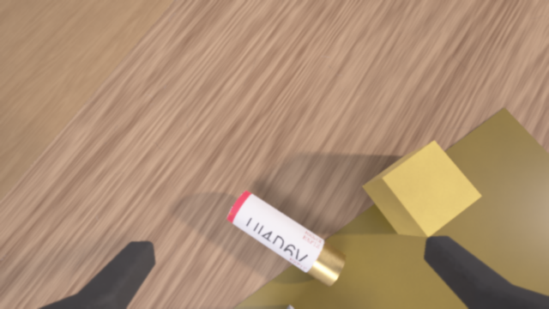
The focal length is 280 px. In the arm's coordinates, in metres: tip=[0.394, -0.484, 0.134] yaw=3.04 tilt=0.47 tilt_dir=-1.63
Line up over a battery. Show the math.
Battery: at (287, 238)
Where the gripper would land: (286, 241)
Gap right in the image ≈ 0.001 m
Gap up in the image ≈ 0.002 m
Image right, in the arm's axes = (cos(yaw), sin(yaw)) = (cos(3.04), sin(3.04)) = (-0.995, 0.101)
Image up, in the arm's axes = (-sin(yaw), cos(yaw)) = (-0.101, -0.995)
Move = gap right × image right + gap up × image up = 0.001 × (-0.995, 0.101) + 0.002 × (-0.101, -0.995) = (-0.001, -0.002) m
Goal = tip + move = (0.394, -0.484) + (-0.001, -0.002) = (0.393, -0.486) m
Length of the move = √((-0.001)² + (-0.002)²) = 0.002 m
Lined up to begin with (within 0.02 m)? 0.002 < 0.02, so yes
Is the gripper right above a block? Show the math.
Block: at (421, 191)
Where the gripper would land: (286, 241)
Gap right in the image ≈ 0.071 m
Gap up in the image ≈ 0.025 m
Image right, in the arm's axes = (cos(yaw), sin(yaw)) = (cos(3.04), sin(3.04)) = (-0.995, 0.101)
Image up, in the arm's axes = (-sin(yaw), cos(yaw)) = (-0.101, -0.995)
Move = gap right × image right + gap up × image up = 0.071 × (-0.995, 0.101) + 0.025 × (-0.101, -0.995) = (-0.073, -0.018) m
Goal = tip + move = (0.394, -0.484) + (-0.073, -0.018) = (0.321, -0.502) m
Length of the move = √((-0.073)² + (-0.018)²) = 0.075 m
Lined up (within 0.02 m)? 0.075 ≥ 0.02, so no
